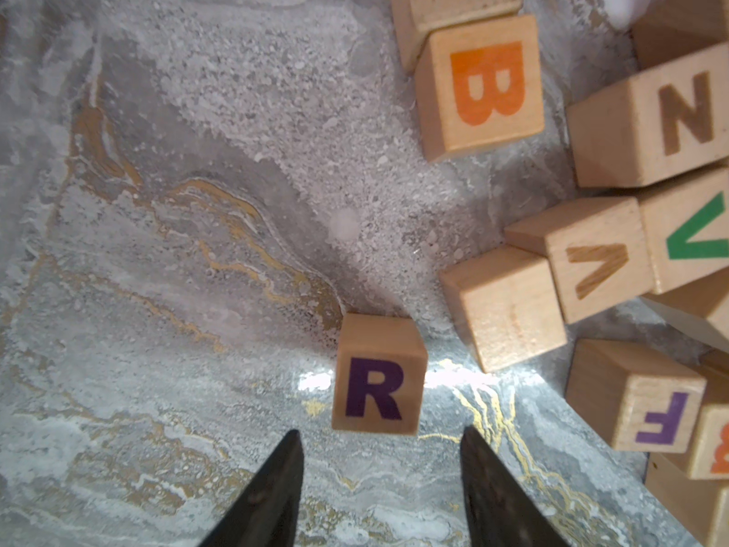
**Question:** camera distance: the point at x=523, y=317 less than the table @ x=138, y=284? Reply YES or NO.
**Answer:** YES.

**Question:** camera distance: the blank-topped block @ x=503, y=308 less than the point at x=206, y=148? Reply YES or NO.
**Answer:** YES.

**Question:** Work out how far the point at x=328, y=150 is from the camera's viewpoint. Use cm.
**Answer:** 11.4 centimetres.

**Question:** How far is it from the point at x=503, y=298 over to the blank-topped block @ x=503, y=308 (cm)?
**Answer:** 0.3 centimetres.

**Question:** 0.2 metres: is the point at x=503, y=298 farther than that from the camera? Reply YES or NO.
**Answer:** NO.

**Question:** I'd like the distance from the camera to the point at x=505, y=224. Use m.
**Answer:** 0.117 metres.

